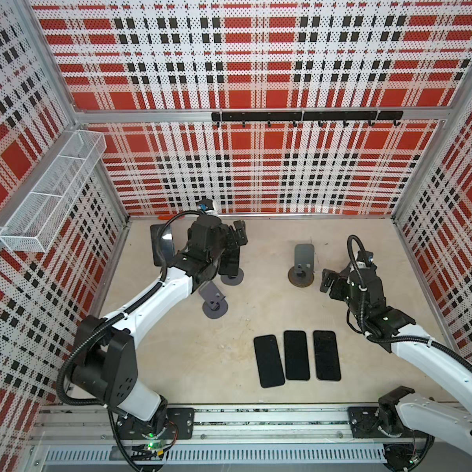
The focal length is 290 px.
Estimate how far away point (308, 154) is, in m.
1.063
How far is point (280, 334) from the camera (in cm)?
90.3
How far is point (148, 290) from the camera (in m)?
0.539
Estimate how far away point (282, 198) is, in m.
1.238
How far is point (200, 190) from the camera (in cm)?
119.5
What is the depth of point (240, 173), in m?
1.126
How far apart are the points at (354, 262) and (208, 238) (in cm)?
31.9
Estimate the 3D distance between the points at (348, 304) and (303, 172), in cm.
60.3
